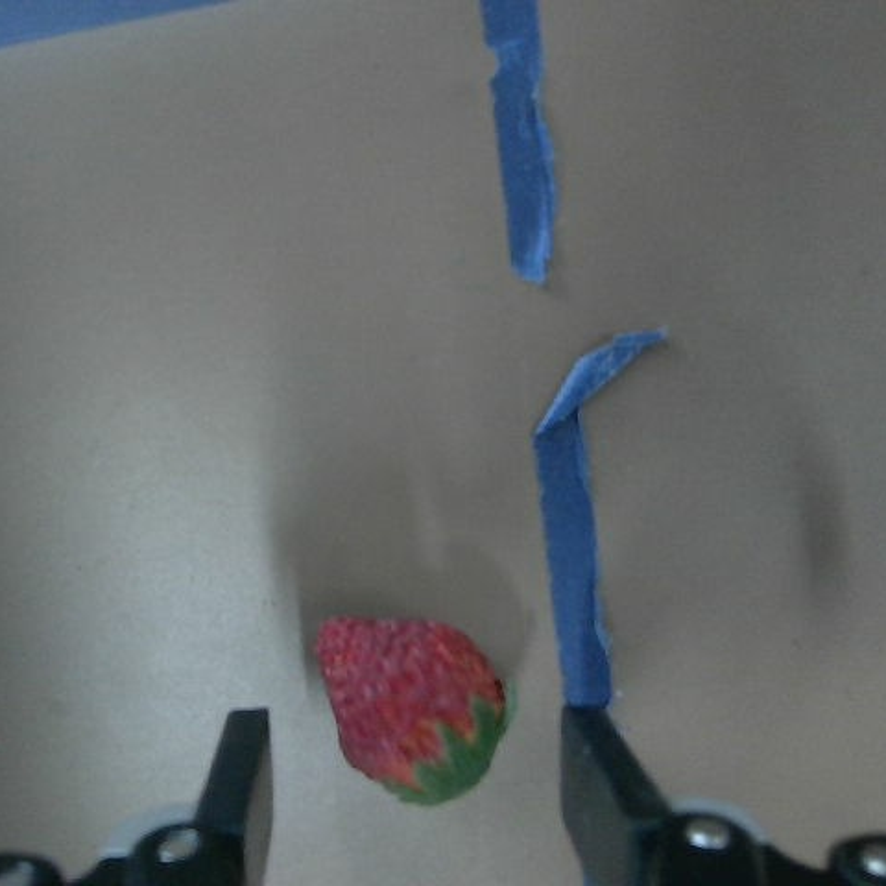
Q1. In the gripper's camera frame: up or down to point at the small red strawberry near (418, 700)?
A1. To be aimed dead at the small red strawberry near (418, 700), I should move in my camera view up.

